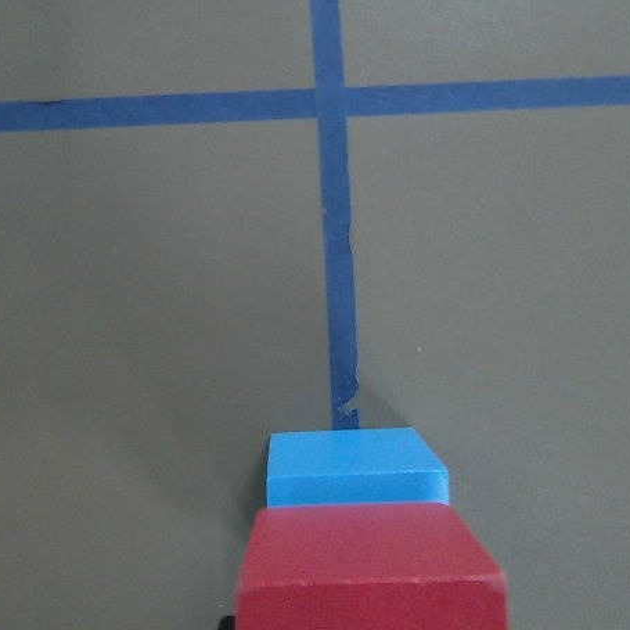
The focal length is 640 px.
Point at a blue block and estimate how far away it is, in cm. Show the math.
Pixel: (396, 481)
Opposite edges: (267, 468), (443, 465)
Apparent size = sqrt((443 - 267)^2 + (468 - 465)^2) = 176 px
True size ≈ 4.9 cm
Depth = focal length * true size / apparent size = 640 * 4.9 / 176 = 17.8 cm
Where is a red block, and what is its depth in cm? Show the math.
Pixel: (388, 567)
Opposite edges: (243, 566), (499, 566)
Apparent size = 499 - 243 = 256 px
True size ≈ 5.3 cm
Depth = focal length * true size / apparent size = 640 * 5.3 / 256 = 13.2 cm
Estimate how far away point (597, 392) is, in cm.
22.7
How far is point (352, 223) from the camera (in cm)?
22.1
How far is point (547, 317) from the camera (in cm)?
22.5
